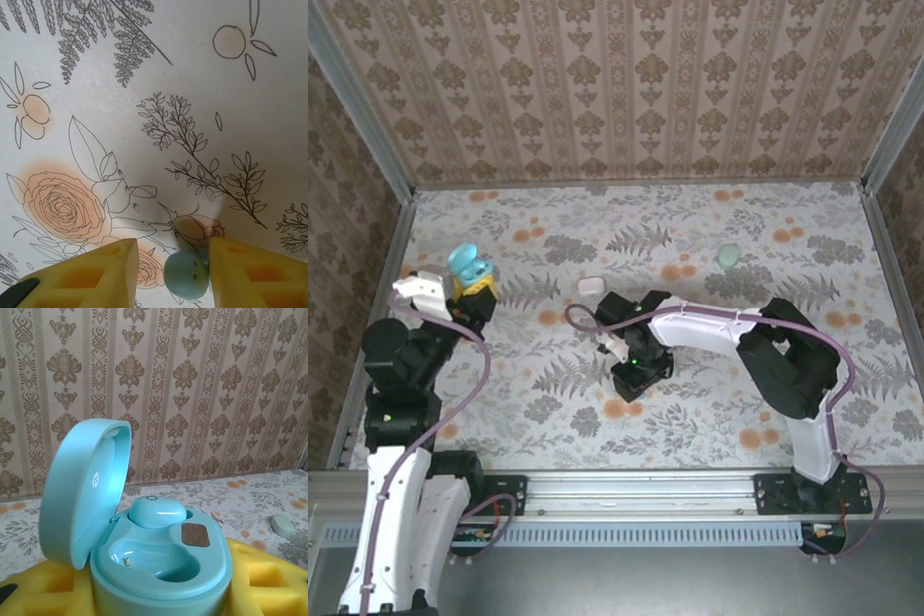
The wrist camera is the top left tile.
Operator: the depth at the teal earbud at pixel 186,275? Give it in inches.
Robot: About 3.6 in
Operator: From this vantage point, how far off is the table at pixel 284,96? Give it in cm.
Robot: About 6.4 cm
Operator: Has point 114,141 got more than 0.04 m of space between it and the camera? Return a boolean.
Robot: True
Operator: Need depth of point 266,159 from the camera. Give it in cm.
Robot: About 7.4 cm
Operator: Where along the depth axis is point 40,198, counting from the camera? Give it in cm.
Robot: About 11.0 cm
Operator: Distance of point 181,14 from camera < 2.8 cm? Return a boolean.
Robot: False
